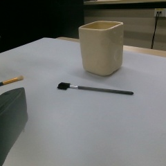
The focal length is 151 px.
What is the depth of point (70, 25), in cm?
134.9
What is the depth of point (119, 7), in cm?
111.8
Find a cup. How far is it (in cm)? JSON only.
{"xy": [101, 48], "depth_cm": 31.4}
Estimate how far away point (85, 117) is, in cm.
25.1
